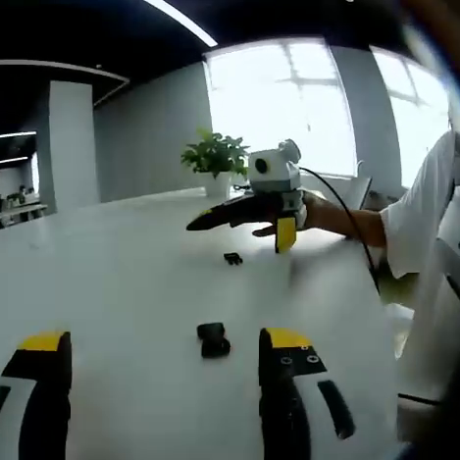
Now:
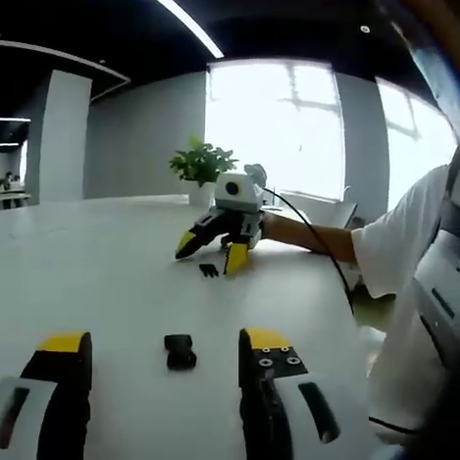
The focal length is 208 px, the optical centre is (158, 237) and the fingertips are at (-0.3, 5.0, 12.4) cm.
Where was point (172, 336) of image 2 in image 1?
[204, 325]
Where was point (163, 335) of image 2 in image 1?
[196, 325]
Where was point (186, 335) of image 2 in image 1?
[219, 323]
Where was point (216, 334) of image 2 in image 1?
[248, 321]
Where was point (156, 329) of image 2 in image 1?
[183, 321]
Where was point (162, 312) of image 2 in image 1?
[187, 305]
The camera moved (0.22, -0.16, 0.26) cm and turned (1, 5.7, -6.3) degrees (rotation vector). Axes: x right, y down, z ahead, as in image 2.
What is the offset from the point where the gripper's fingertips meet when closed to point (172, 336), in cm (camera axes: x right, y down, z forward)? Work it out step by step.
In image 1: (204, 325)
Lens distortion: small
With the camera's turn undone = (204, 325) rotated by (-1, -5.7, 6.3) degrees = (173, 331)
Shift in y = 331 − 336 = -5 px, too small to triangulate
Estimated depth ≈ 13.3 cm
Right of the camera ≈ 1.0 cm
Down from the camera ≈ 6.9 cm
Offset = (right, down, depth) − fingertips = (1.0, 6.9, 13.3) − (-0.3, 5.0, 12.4) = (1.3, 1.9, 0.9) cm
Between the fingers? no
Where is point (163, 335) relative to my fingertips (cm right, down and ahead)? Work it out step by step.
In image 1: (196, 325)
Lens distortion: small
With the camera's turn undone = (196, 325) rotated by (-1, -5.7, 6.3) degrees = (165, 331)
Shift in y = 331 − 335 = -4 px, too small to triangulate
Estimated depth ≈ 14.3 cm
Right of the camera ≈ 0.4 cm
Down from the camera ≈ 7.3 cm
Offset = (right, down, depth) − fingertips = (0.4, 7.3, 14.3) − (-0.3, 5.0, 12.4) = (0.7, 2.3, 1.9) cm
Between the fingers? no
